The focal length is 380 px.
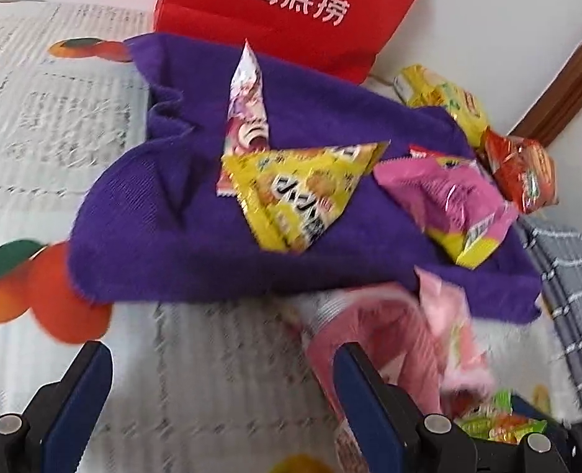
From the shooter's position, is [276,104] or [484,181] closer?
[484,181]

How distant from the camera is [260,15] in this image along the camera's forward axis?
0.300 metres

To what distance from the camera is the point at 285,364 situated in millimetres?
182

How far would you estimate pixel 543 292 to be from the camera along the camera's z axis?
35.7 centimetres

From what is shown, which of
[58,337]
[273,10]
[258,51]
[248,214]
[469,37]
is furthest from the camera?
[469,37]

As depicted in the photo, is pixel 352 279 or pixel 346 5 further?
pixel 346 5

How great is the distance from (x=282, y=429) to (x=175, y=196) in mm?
126

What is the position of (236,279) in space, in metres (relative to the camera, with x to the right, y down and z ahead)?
(-0.024, 0.019, 0.169)

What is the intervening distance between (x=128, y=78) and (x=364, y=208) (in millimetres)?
209

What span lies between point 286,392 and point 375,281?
73 mm

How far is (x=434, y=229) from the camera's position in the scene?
281mm

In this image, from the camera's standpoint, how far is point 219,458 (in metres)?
0.139

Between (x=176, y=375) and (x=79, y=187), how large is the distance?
11.5cm

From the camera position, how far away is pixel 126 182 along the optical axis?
0.504ft

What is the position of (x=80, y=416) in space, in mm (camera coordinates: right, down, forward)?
(-50, 44, 75)

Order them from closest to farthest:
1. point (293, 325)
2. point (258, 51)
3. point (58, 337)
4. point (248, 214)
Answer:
point (58, 337) → point (293, 325) → point (248, 214) → point (258, 51)

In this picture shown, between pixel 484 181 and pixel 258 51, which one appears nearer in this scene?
pixel 484 181

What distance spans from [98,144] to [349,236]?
0.171 m

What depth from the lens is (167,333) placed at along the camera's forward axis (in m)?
0.163

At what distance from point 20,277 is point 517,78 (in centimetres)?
75.4

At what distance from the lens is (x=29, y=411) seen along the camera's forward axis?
0.065m

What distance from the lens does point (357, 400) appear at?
95 mm

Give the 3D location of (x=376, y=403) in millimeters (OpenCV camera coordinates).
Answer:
(22, 40, 86)
